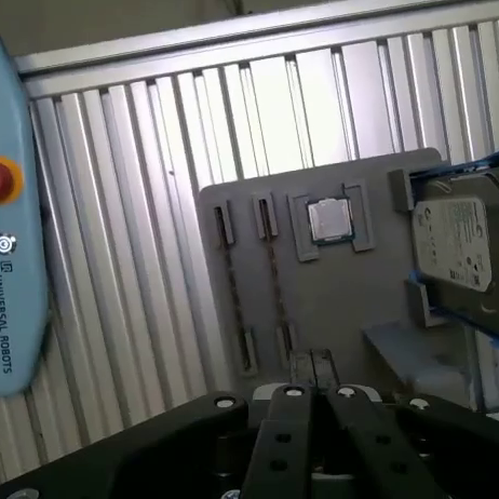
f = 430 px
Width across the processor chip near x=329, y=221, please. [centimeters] 3.3 cm
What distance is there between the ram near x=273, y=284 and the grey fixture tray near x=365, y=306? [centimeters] 8.1 cm
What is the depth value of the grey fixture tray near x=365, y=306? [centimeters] 36.6 cm
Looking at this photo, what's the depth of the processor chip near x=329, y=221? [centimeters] 34.9 cm
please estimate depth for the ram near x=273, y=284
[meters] 0.361 m
